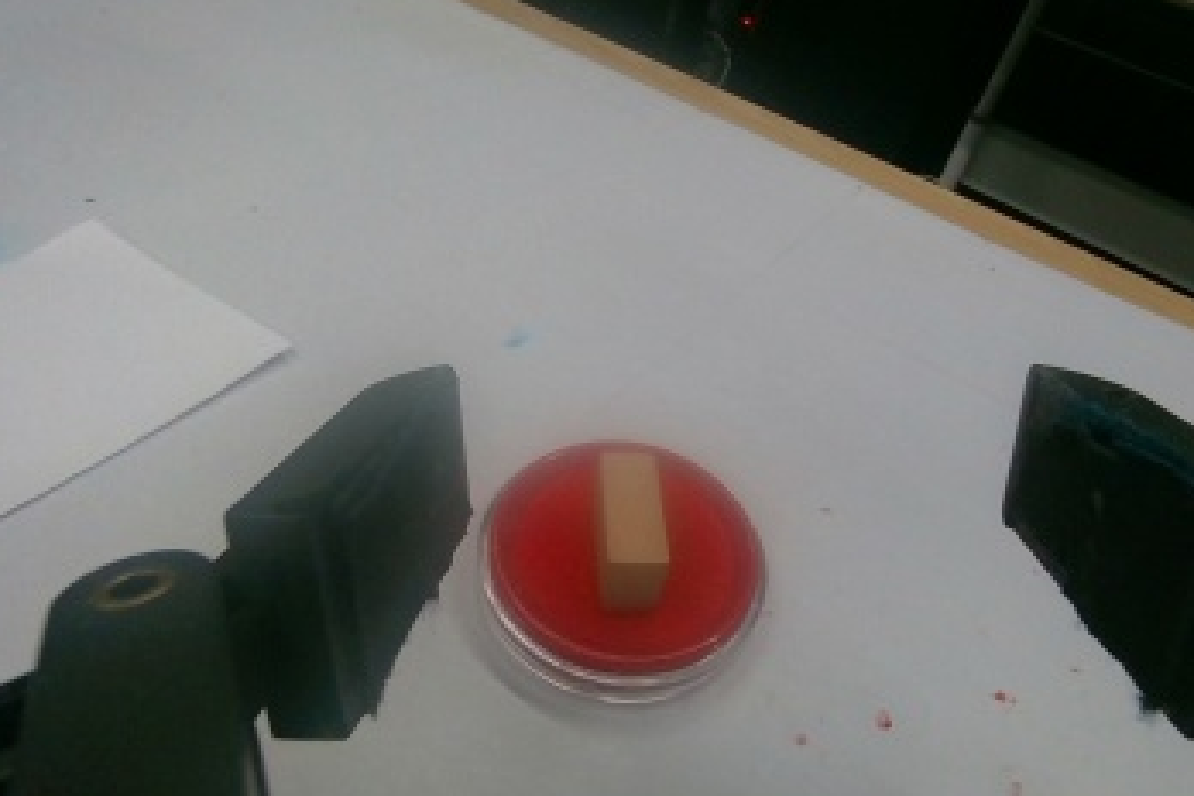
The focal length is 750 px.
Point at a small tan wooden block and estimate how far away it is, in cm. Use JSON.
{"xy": [633, 530], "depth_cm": 18.0}
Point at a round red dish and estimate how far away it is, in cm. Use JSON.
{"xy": [543, 598], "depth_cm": 18.7}
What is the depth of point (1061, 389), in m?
0.09
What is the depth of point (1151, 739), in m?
0.21
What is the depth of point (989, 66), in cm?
147.2
